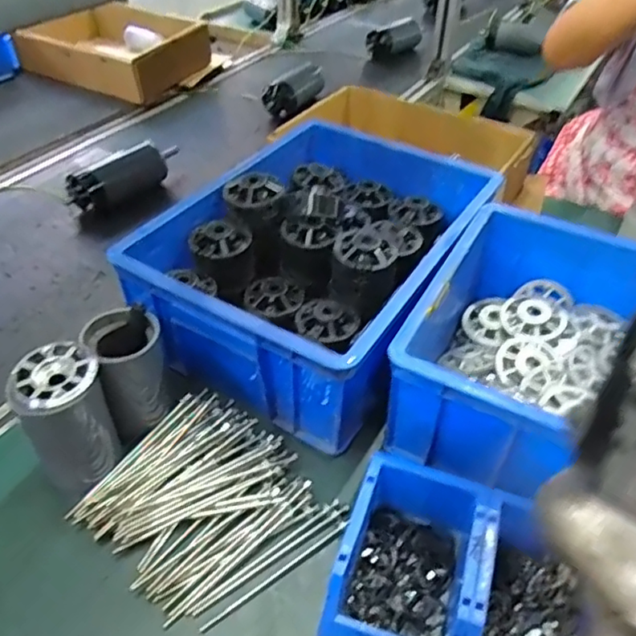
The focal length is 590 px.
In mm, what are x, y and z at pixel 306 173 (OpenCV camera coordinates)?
(-16, -194, 783)

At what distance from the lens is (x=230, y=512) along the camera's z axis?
1.818 ft

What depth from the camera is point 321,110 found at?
1.094 metres

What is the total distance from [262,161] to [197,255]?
0.201 m

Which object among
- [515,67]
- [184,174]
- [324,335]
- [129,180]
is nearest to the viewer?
[324,335]

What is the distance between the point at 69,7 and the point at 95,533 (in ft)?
1.788

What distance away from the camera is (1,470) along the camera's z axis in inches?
23.51

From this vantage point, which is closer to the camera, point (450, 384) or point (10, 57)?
point (450, 384)

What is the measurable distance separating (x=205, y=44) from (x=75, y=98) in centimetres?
33.0

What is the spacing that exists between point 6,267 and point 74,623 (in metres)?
0.569

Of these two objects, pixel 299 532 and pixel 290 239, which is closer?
pixel 299 532

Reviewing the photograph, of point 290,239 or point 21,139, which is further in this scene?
point 21,139

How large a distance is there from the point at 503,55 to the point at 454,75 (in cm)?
16.1

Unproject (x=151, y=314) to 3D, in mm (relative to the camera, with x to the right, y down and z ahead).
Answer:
(-167, -4, 586)

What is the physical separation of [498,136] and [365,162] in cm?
31.1

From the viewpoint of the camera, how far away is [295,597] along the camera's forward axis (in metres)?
0.506

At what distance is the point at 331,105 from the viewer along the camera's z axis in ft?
3.579

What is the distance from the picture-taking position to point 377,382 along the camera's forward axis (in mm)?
660

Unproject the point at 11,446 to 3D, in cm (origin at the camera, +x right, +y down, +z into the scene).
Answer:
(-32.3, 13.6, 61.7)

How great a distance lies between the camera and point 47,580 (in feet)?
1.693

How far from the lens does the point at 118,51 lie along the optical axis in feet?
4.789

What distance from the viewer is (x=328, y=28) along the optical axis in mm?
1801

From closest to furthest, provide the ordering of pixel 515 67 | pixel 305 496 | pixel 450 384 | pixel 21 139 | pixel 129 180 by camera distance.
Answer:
pixel 450 384, pixel 305 496, pixel 129 180, pixel 21 139, pixel 515 67
